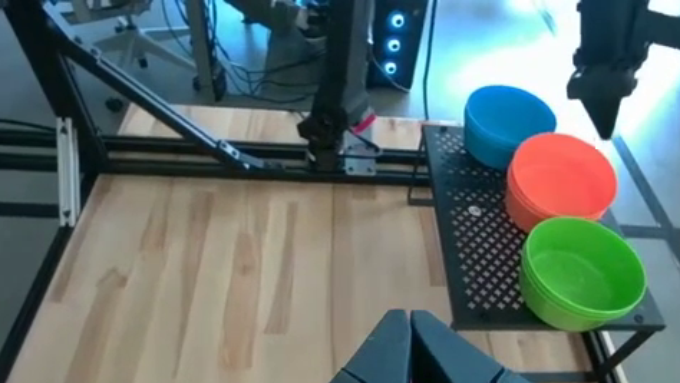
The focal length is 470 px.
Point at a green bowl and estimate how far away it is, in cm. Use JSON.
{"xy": [583, 267], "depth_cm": 51.3}
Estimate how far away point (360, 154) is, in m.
0.792
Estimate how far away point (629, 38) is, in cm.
43.6
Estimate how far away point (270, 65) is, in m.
2.161
